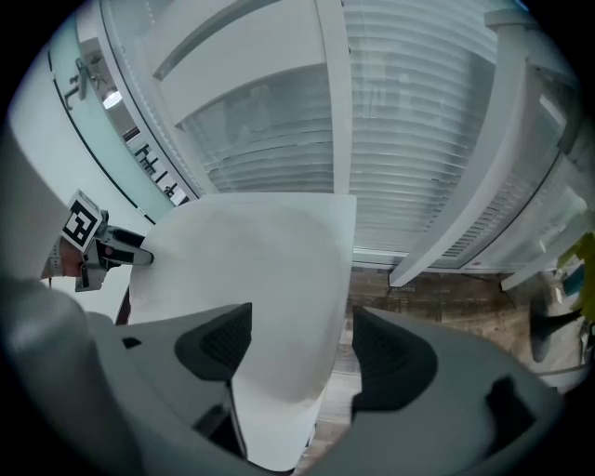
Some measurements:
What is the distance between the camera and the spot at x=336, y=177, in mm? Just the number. 212
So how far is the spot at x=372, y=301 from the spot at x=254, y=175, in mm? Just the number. 723
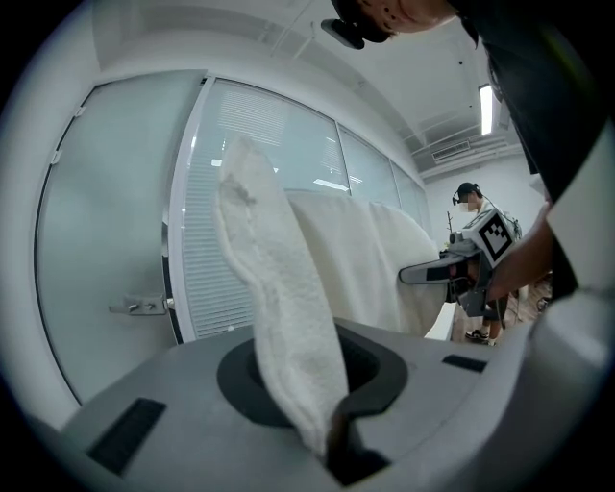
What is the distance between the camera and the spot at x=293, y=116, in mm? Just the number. 895
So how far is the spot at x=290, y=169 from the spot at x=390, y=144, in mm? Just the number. 2340
